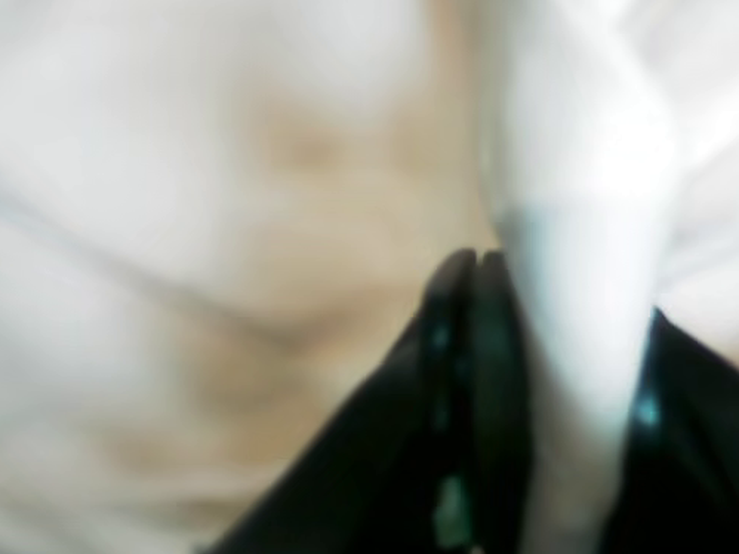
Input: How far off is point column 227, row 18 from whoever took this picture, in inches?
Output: Roughly 7.4 in.
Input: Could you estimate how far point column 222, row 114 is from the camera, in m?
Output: Roughly 0.194 m.
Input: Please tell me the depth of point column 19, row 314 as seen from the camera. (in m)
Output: Roughly 0.217 m.
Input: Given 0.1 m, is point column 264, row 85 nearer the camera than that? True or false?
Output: False.
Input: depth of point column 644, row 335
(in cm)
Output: Roughly 9.5 cm.
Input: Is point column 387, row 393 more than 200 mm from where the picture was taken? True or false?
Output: False.
